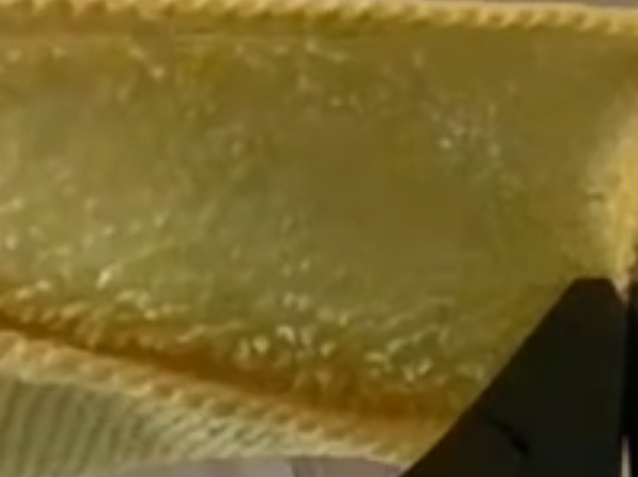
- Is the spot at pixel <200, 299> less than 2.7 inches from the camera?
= no
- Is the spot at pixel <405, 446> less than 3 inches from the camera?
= no
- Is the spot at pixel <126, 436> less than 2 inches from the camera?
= no
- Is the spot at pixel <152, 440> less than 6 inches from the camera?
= yes
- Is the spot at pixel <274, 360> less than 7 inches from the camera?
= yes
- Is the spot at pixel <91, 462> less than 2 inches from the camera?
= no
